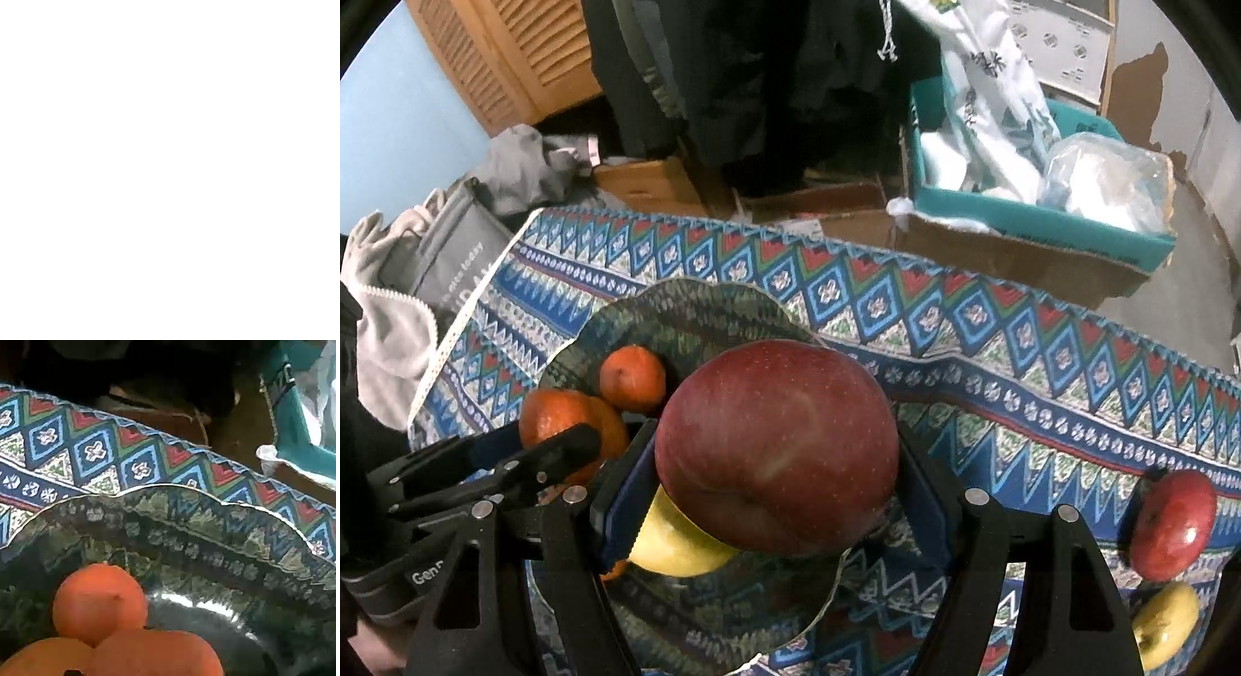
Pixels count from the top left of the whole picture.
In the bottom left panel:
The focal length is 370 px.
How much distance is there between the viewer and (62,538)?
7.26 inches

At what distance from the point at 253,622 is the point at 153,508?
9.1 cm

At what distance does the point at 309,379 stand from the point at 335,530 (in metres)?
0.29

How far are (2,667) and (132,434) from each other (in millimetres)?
183

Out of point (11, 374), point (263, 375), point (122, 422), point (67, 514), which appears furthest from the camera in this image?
point (11, 374)

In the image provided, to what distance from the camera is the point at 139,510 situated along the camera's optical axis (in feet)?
0.68

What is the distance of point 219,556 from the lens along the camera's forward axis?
0.22 metres

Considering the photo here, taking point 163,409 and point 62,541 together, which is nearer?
point 62,541

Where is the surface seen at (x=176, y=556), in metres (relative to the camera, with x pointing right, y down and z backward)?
(0.005, 0.029, -0.223)

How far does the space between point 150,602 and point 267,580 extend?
72mm

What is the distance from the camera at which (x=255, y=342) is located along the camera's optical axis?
1.505 ft

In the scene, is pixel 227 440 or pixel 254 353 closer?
pixel 254 353

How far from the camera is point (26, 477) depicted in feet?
0.77

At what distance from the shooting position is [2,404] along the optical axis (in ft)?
0.83

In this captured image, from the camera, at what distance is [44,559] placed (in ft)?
0.59

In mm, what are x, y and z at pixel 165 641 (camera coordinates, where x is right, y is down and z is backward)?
(-1, 37, -99)

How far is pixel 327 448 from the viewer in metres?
0.48

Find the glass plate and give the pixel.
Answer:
(93, 520)
